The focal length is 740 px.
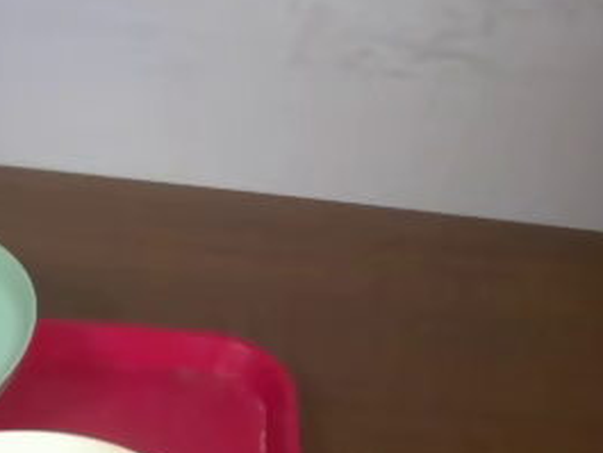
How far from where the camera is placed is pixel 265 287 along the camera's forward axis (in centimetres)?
48.9

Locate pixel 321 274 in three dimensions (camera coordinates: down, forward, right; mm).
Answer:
(34, 516, 14)

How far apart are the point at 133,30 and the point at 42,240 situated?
7.01 inches

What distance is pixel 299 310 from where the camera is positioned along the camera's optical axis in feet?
1.536

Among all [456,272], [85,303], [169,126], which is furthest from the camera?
[169,126]

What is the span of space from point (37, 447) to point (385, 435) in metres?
0.171

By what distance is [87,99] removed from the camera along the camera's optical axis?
1.941ft

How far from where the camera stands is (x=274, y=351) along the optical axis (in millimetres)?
425

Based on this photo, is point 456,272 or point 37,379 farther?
point 456,272

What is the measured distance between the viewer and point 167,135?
23.86 inches

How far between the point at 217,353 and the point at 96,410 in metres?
0.070

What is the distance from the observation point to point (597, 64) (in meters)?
0.586

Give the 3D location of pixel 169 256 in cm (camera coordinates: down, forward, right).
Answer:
(2.1, 51.1, -9.2)

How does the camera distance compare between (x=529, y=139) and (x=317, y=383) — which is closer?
(x=317, y=383)

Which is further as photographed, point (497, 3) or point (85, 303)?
point (497, 3)

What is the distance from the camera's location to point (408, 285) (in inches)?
20.38

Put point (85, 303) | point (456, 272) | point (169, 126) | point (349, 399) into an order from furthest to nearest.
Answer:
1. point (169, 126)
2. point (456, 272)
3. point (85, 303)
4. point (349, 399)

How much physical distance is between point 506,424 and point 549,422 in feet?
0.086

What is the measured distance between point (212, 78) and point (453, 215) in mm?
231

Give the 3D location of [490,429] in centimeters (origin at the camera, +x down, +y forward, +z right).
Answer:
(10.7, 38.7, 9.9)

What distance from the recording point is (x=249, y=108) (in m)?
0.597

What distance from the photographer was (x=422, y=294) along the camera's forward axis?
1.664ft

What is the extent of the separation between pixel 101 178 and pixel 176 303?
0.199 m
